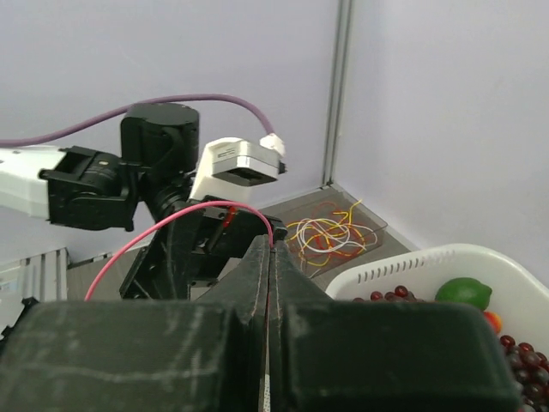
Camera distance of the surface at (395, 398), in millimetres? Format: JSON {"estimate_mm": 29}
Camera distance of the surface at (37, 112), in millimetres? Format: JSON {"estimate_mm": 609}
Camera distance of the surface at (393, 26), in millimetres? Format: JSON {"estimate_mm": 685}
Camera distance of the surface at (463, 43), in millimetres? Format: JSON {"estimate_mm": 571}
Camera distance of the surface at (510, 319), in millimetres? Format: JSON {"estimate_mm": 534}
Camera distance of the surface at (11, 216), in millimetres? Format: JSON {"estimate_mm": 687}
